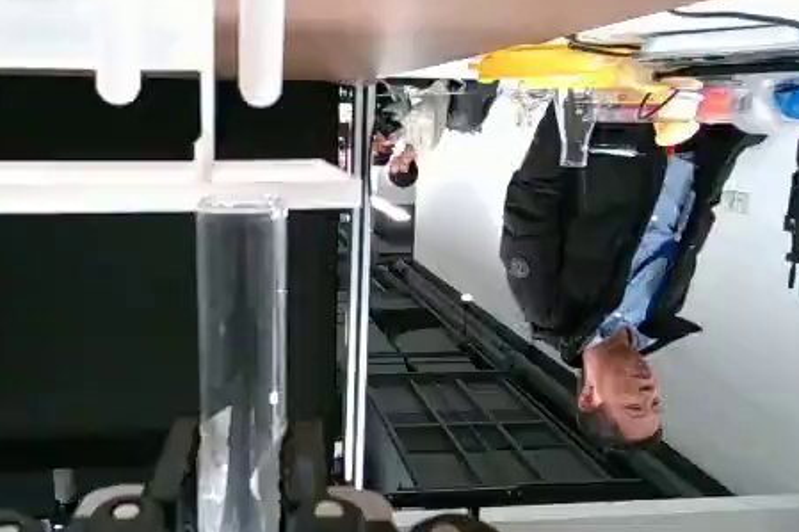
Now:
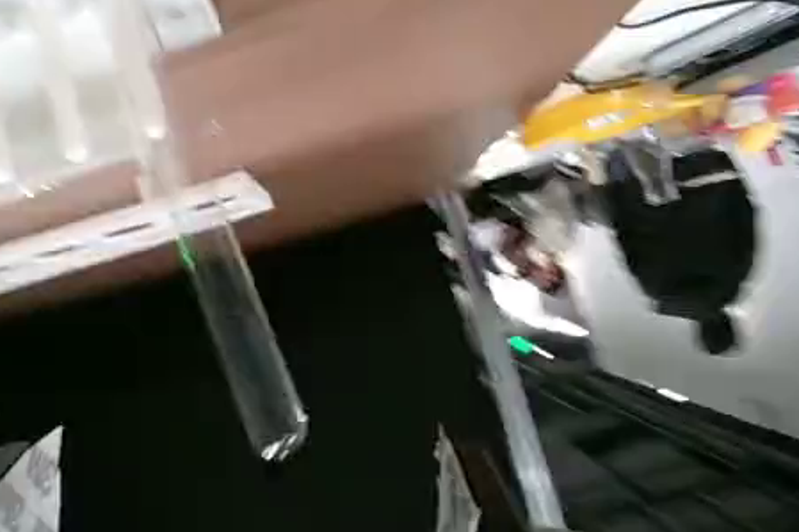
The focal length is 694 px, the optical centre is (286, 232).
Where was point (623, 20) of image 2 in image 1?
[677, 8]
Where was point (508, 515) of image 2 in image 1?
on the gripper
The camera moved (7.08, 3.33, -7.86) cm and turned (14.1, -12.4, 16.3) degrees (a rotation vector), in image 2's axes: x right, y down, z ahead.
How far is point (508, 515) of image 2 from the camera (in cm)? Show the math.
In image 1: it moves with the camera, so can't triangulate
Depth ≈ 10.8 cm
